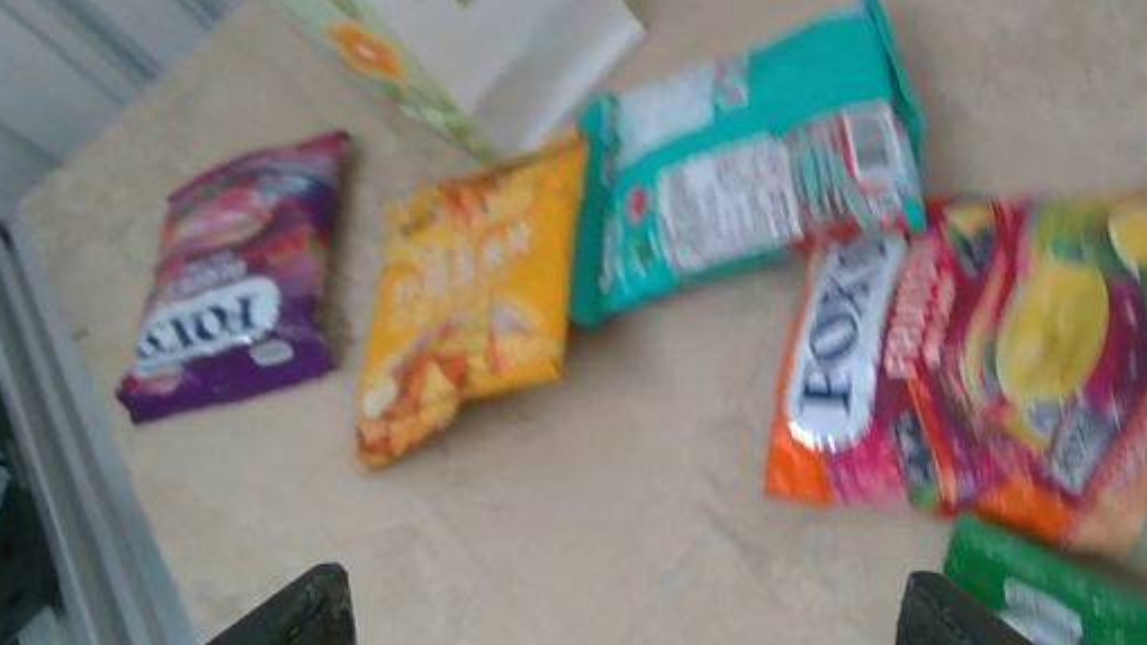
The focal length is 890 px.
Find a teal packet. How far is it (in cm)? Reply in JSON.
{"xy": [777, 147], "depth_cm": 36.4}
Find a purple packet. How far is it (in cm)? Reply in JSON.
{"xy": [228, 326], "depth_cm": 45.8}
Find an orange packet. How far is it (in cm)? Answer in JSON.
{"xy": [468, 326], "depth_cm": 38.7}
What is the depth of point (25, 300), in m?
0.610
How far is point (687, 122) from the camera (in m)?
0.395
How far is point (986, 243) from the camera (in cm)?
31.6
